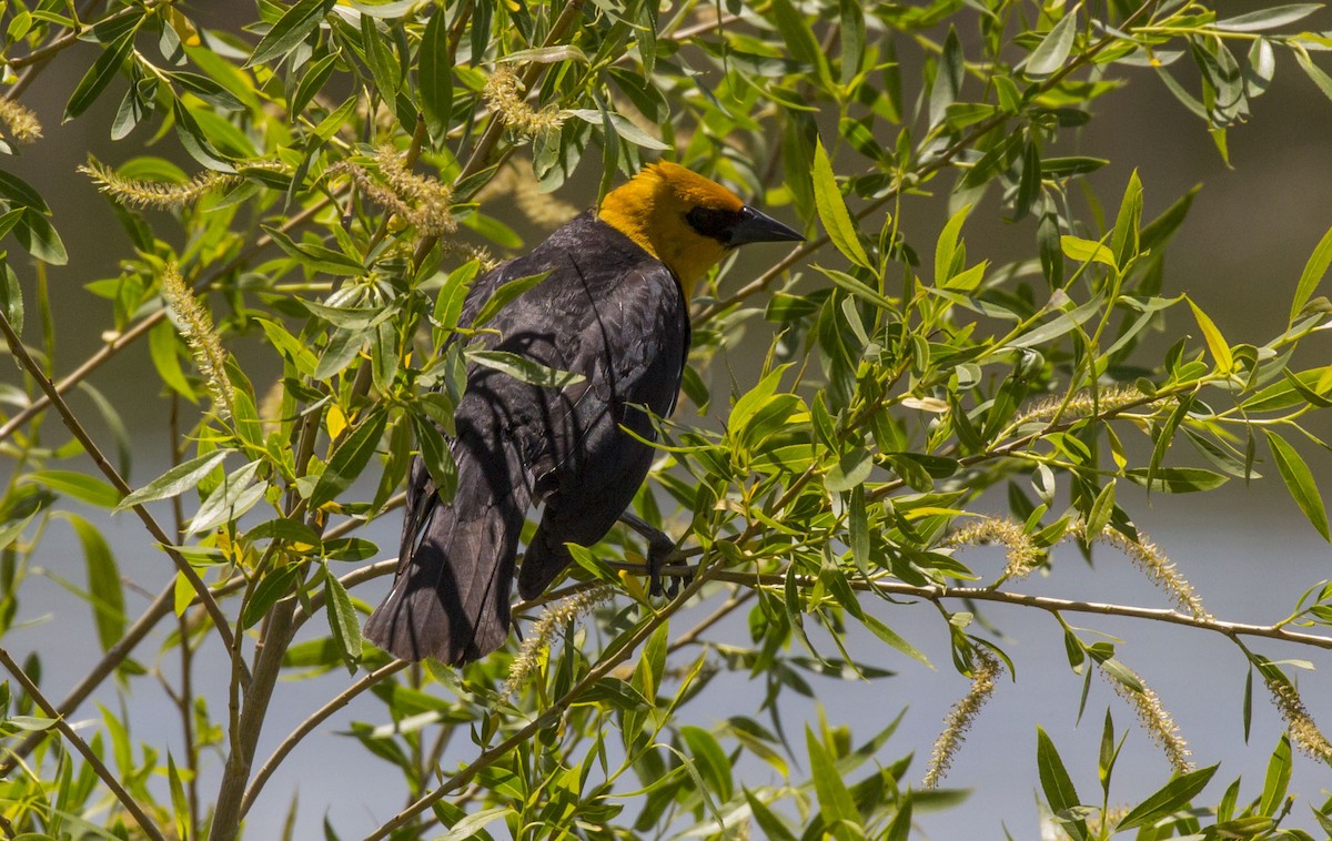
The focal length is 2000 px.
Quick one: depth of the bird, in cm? 67.5 cm.
